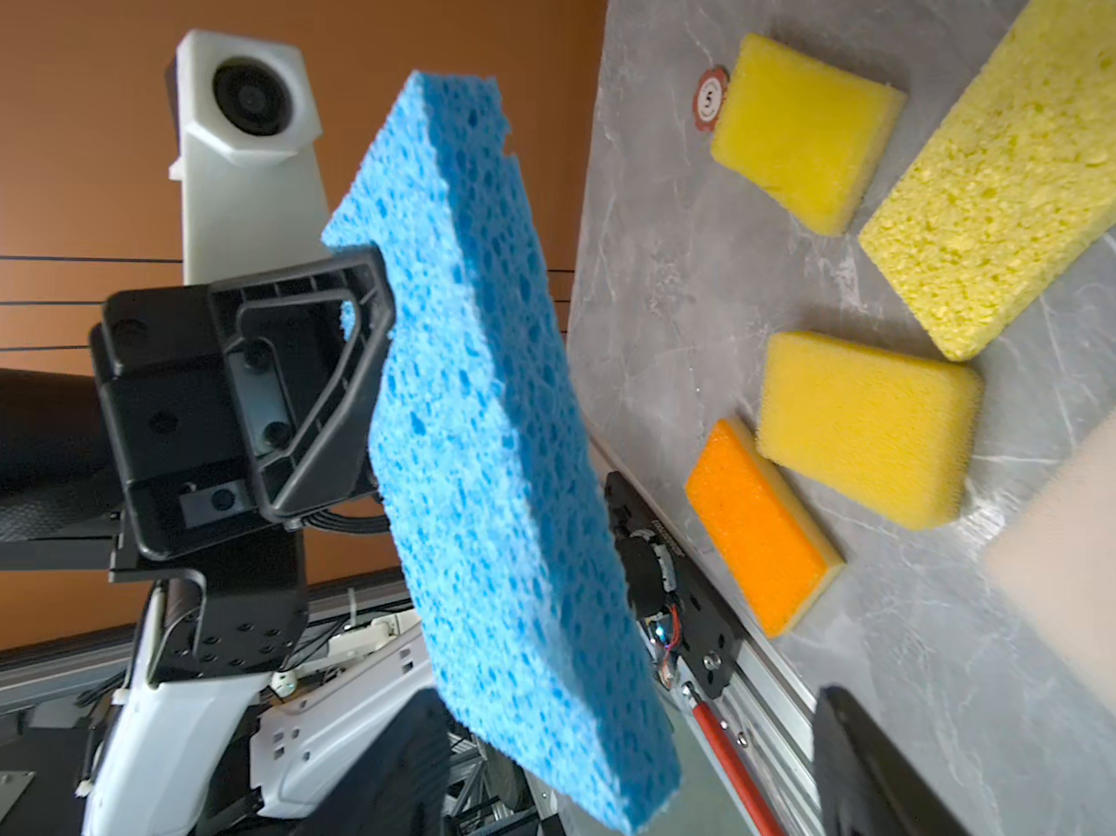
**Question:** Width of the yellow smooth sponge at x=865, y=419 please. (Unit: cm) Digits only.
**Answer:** 7.1

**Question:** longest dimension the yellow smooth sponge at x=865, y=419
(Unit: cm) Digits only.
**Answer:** 11.2

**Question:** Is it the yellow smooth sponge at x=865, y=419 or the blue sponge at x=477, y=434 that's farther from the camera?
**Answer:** yellow smooth sponge

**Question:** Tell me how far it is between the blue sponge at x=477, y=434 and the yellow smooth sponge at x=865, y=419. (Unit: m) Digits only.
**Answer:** 0.225

